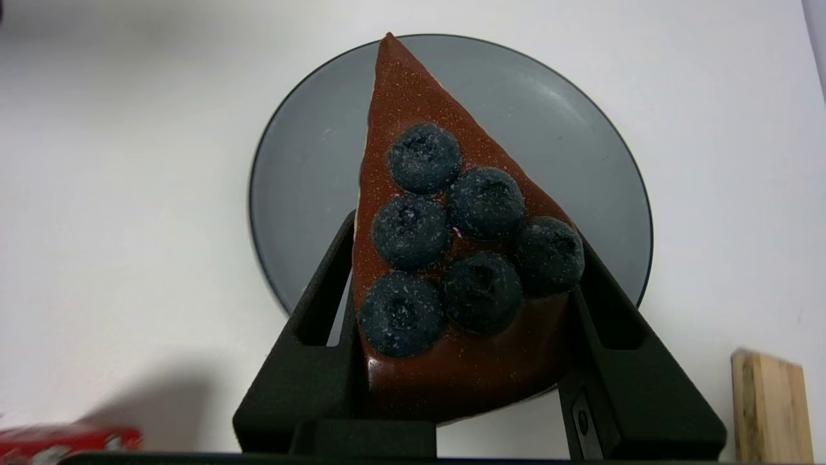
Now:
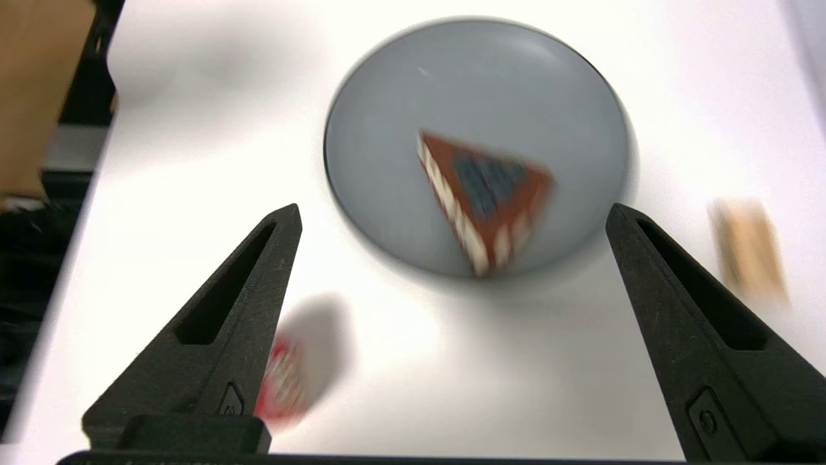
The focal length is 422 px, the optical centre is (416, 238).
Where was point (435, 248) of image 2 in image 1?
hidden
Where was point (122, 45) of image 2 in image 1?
out of view
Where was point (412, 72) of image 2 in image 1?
hidden
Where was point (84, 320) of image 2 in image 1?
out of view
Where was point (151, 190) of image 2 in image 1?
out of view
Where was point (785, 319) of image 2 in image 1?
out of view
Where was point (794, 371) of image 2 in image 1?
on the gripper
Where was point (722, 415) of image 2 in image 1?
on the gripper
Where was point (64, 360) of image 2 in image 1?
out of view
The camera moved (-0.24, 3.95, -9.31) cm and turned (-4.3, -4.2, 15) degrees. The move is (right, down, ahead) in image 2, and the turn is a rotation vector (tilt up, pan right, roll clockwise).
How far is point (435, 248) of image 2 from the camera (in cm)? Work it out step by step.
Same point in image 1: hidden, so can't triangulate
Estimated depth: about 31.0 cm
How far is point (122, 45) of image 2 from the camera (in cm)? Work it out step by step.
Same point in image 1: out of view, so can't triangulate
Estimated depth: about 35.5 cm
